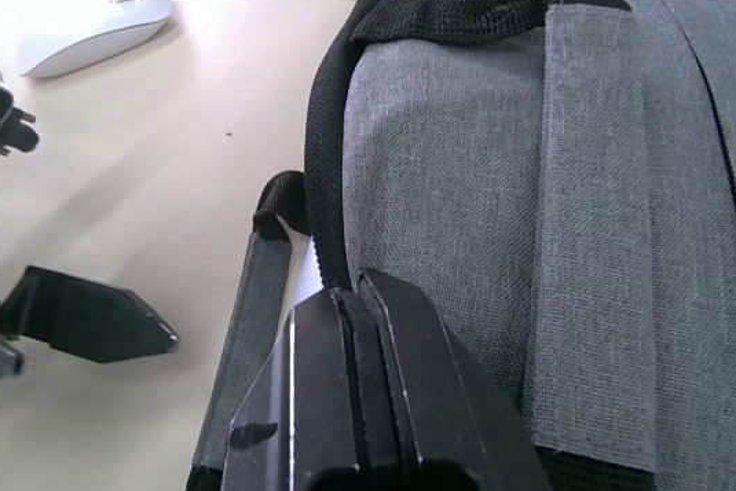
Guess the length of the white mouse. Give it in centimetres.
11.2 cm
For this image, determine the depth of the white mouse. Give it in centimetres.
35.6 cm
